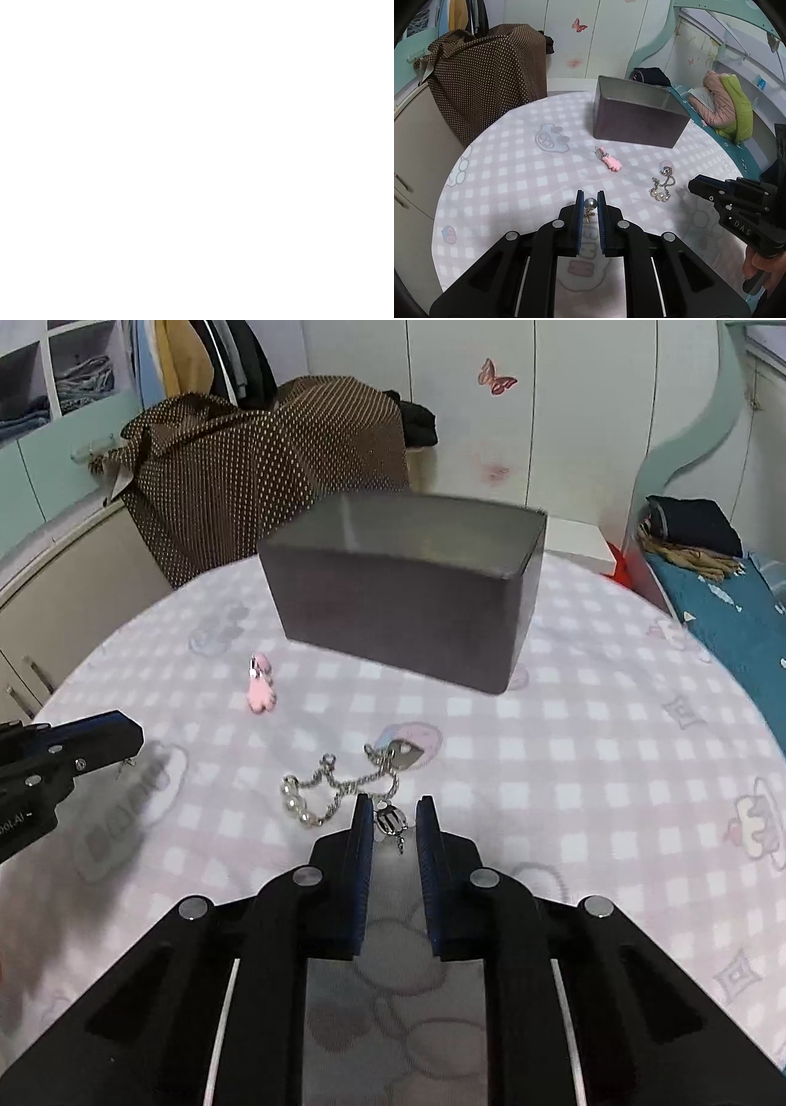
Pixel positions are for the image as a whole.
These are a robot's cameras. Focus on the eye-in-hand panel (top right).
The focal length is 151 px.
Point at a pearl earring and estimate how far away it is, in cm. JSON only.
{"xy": [590, 203], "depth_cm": 12.4}
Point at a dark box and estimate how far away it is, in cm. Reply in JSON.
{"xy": [636, 124], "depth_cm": 20.0}
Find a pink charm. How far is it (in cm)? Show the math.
Pixel: (611, 163)
Edges: (594, 149), (619, 169)
Span in the image = sqrt((619 - 594)**2 + (169 - 149)**2) = 32 px
Actual span ~ 4.3 cm
Depth = focal length * actual span / span in the image = 151 * 4.3 / 32 = 20.3 cm
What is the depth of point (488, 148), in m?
0.183
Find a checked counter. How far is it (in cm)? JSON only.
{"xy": [511, 171], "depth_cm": 16.5}
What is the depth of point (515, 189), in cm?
15.1
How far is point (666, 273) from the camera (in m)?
0.044
